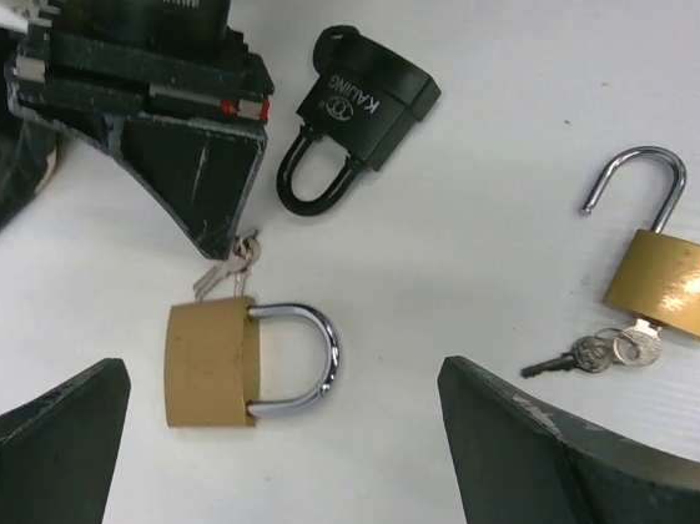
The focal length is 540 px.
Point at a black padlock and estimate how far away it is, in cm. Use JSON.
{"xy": [373, 94], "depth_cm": 24.8}
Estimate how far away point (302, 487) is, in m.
0.259
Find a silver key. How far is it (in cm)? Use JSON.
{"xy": [638, 342], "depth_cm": 20.2}
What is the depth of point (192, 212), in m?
0.255
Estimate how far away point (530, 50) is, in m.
0.243
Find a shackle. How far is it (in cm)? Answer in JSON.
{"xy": [655, 152], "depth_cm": 21.1}
